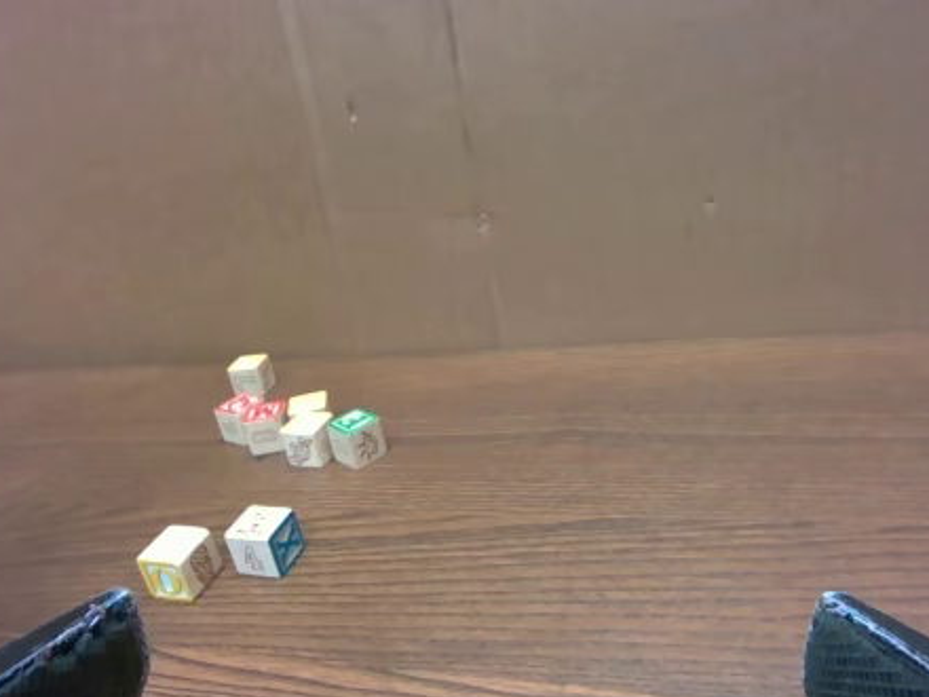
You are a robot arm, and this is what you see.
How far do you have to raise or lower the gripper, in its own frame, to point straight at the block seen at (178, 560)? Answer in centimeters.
18.3 centimeters down.
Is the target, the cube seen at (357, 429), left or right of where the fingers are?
Left.
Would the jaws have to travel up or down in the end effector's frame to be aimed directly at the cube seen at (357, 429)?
Down.
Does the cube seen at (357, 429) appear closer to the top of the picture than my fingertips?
Yes.
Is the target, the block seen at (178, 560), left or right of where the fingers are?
Left.
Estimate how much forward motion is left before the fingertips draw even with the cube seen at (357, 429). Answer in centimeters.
About 35.8 centimeters.
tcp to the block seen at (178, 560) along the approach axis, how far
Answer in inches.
About 9.2 inches.
